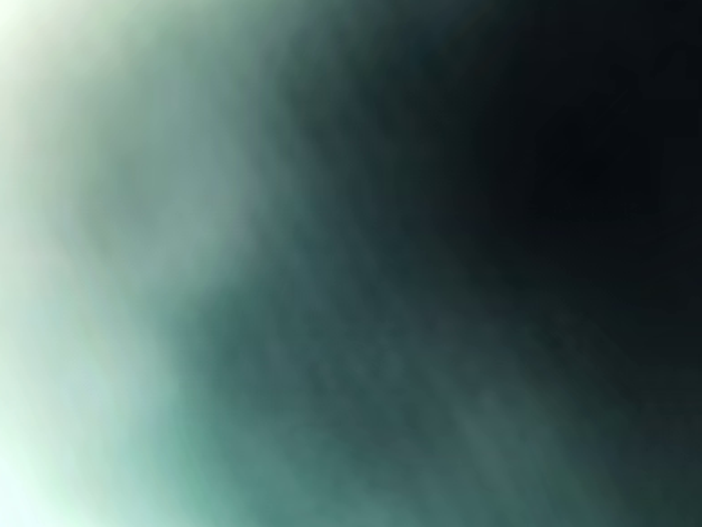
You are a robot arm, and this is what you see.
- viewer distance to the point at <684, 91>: 7.2cm.
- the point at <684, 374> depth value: 7.2cm.
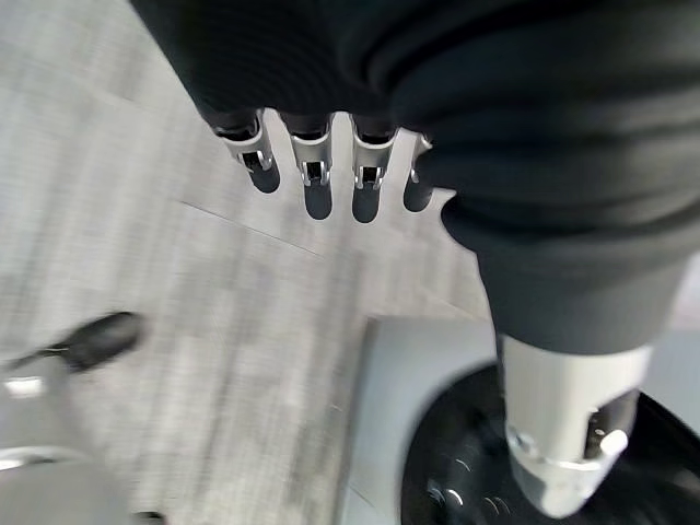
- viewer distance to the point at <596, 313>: 6.0cm.
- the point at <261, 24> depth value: 6.2cm.
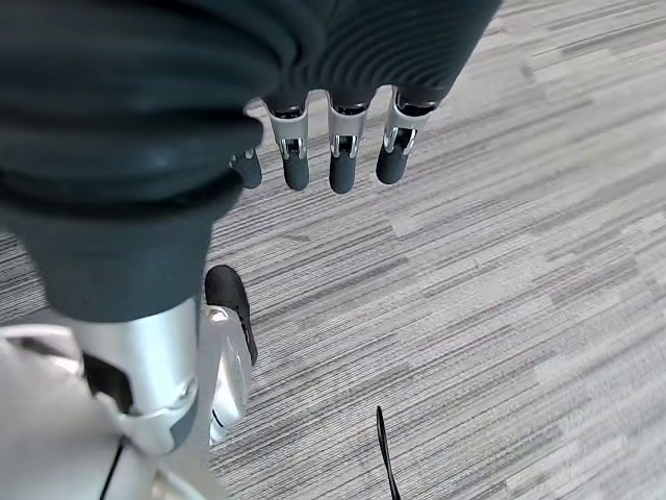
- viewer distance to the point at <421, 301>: 59.3cm.
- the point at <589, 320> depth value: 60.7cm.
